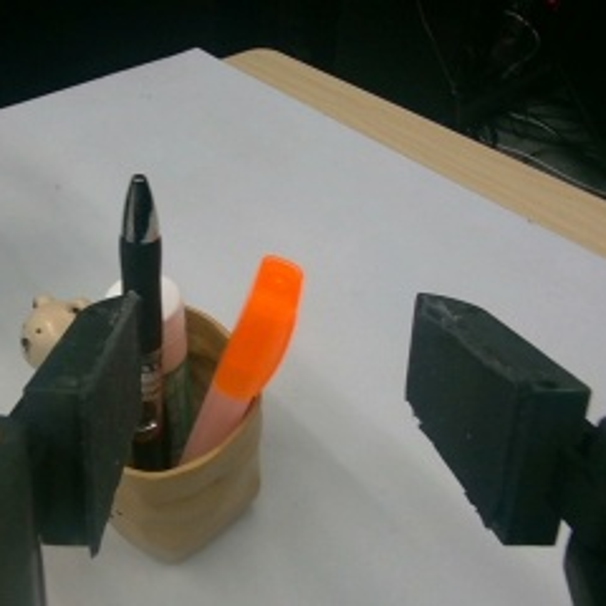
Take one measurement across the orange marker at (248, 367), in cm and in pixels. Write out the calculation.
Real size ~ 1.4 cm
Edges: (224, 357), (268, 376)
Size in the image = sqrt((268 - 224)**2 + (376 - 357)**2) = 48 px
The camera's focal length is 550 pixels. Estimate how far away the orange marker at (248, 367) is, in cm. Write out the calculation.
Depth = focal length * real size / size in the image = 550 * 1.4 / 48 = 16.0 cm
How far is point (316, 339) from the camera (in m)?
0.305
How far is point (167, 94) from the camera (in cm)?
52.5
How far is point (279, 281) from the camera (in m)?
0.157
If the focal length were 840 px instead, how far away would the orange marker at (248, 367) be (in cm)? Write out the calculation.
Depth = focal length * real size / size in the image = 840 * 1.4 / 48 = 24.5 cm
